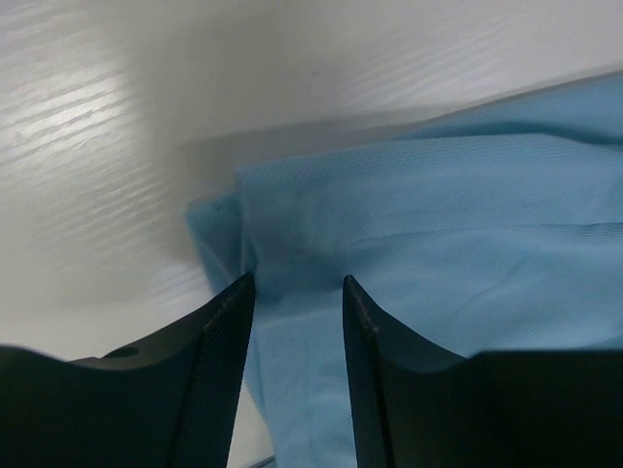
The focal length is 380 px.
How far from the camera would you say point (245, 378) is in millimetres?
181

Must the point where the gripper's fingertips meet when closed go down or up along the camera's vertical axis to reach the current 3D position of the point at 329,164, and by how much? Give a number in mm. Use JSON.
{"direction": "up", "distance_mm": 42}

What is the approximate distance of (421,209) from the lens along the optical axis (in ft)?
0.495

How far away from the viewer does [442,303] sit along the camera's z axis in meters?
0.180

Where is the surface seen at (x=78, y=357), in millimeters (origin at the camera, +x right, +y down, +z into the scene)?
(-95, 49, 154)

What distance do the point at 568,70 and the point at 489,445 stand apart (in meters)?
0.164

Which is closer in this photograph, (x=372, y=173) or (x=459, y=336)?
(x=372, y=173)

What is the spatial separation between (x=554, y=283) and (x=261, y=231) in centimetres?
15.0

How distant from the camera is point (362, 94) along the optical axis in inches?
5.12

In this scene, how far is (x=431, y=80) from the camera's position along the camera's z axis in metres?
0.134

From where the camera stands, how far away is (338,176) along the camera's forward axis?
13.8 centimetres

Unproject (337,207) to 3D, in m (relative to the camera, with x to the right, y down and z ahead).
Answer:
(0.010, -0.011, 0.143)

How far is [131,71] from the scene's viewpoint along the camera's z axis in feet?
0.360

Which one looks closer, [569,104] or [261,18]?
[261,18]

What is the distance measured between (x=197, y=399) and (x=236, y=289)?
5.2 cm

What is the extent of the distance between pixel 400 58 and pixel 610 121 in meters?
0.097

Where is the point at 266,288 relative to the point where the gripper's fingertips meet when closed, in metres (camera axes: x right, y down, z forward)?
(-0.012, 0.004, 0.004)

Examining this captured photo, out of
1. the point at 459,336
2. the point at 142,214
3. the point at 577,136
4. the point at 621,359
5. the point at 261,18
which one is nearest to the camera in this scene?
the point at 621,359

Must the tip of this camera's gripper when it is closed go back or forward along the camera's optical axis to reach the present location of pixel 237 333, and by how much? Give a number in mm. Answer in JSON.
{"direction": "back", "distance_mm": 38}

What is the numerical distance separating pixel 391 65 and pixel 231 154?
62 millimetres

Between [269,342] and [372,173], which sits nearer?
[372,173]

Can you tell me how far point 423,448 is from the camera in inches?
1.94

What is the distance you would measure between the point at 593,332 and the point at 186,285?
21.5cm

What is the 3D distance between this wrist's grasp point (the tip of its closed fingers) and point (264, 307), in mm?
20

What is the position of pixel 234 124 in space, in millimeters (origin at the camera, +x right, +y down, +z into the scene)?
(-25, -37, 124)

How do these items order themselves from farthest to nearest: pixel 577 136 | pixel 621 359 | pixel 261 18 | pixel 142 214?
pixel 577 136, pixel 142 214, pixel 261 18, pixel 621 359

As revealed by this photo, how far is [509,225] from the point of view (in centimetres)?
16.6
